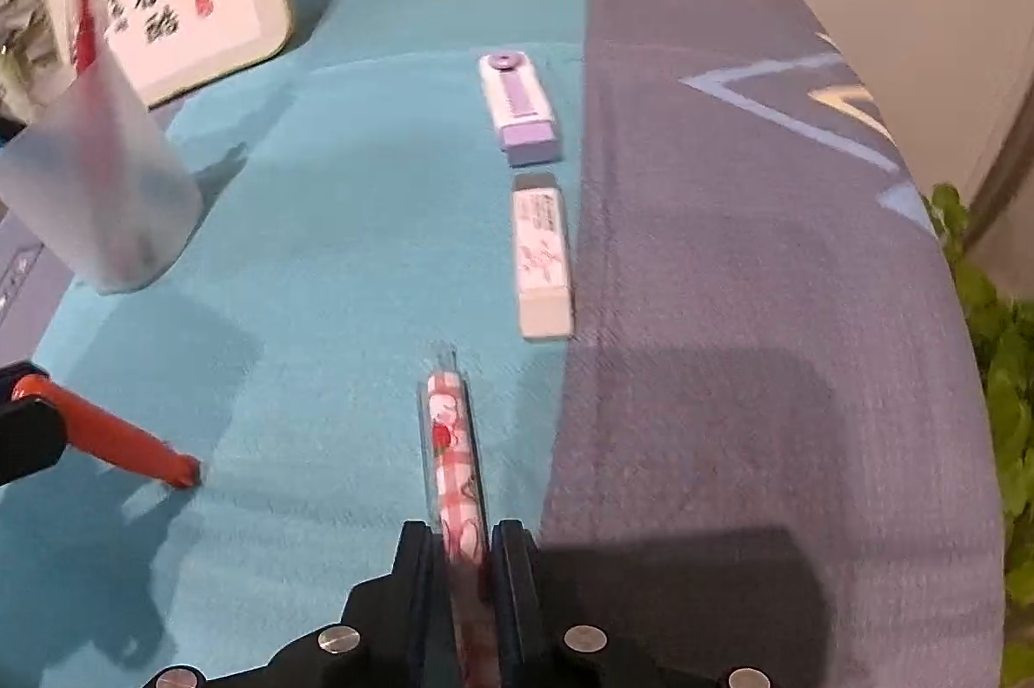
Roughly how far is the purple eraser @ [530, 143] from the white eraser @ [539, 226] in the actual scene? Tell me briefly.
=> My estimate is 4.5 cm.
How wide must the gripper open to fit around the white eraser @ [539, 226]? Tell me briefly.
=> My estimate is 1.6 cm.
